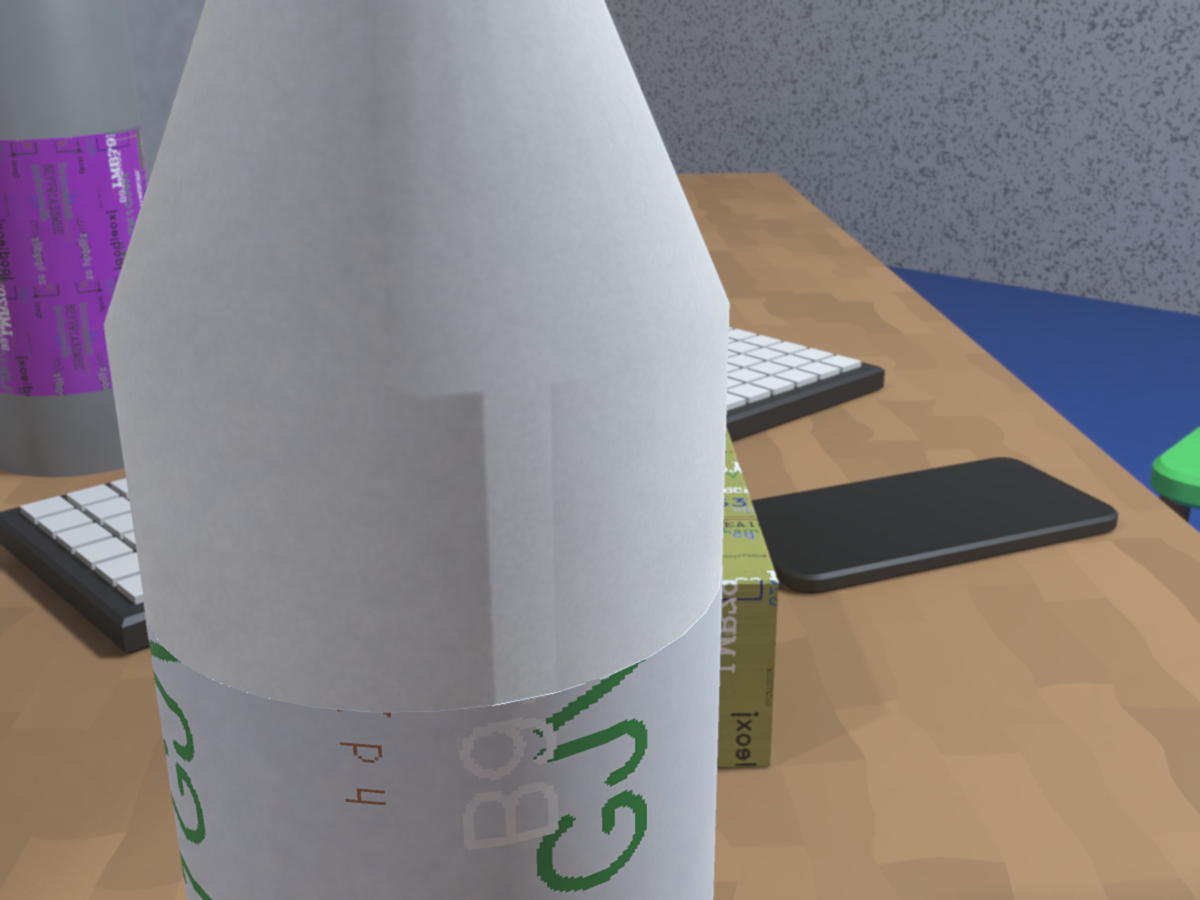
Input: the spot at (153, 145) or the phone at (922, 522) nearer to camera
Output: The phone at (922, 522).
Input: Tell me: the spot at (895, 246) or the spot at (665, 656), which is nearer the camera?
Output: The spot at (665, 656).
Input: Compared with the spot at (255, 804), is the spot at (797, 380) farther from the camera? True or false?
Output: True.
